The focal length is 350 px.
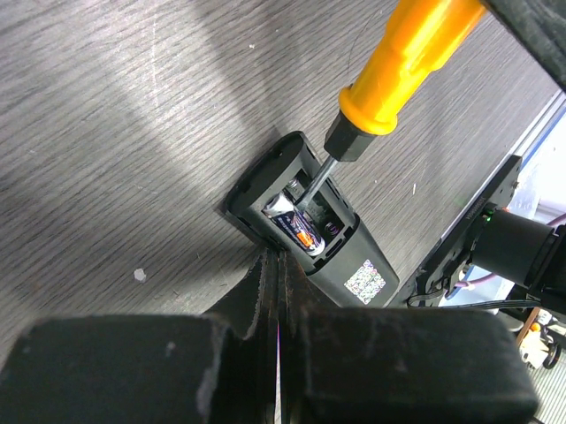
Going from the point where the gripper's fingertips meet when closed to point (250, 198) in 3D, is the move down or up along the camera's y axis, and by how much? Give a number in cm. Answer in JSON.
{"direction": "up", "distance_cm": 2.4}

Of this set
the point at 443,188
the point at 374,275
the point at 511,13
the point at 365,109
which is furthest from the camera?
the point at 443,188

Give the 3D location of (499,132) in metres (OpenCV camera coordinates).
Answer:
(0.201, -0.077, 0.321)

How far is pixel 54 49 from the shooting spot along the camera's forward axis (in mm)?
76

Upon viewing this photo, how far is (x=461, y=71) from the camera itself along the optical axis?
21.9 cm

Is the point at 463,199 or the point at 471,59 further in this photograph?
the point at 463,199

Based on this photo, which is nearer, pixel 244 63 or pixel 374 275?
pixel 244 63

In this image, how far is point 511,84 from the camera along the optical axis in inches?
11.57

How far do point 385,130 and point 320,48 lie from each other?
0.05 meters

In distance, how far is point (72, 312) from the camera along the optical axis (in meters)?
0.10

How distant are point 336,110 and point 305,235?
5.6 cm

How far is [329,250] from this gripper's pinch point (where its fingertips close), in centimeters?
2.6

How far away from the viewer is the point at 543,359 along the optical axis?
2.71 metres

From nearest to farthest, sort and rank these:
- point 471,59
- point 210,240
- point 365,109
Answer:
1. point 365,109
2. point 210,240
3. point 471,59

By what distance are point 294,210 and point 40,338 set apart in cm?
10.5

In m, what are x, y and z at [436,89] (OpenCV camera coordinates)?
(0.091, -0.074, 0.206)

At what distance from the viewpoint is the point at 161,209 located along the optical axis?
11.0 cm

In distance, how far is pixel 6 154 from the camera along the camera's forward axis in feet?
0.25

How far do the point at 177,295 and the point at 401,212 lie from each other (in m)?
0.17

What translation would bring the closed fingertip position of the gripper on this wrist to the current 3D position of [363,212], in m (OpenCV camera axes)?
(0.050, -0.019, 0.051)

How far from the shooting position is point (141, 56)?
0.09 metres

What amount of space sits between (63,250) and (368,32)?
0.457ft

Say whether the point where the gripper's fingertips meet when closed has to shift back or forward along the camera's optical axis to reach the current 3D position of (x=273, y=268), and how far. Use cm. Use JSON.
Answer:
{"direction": "back", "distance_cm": 3.1}

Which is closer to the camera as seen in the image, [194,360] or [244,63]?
[194,360]

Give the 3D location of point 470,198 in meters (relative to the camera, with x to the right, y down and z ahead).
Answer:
(0.182, -0.015, 0.336)

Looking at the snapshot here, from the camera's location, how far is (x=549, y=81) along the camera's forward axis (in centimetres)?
37.9
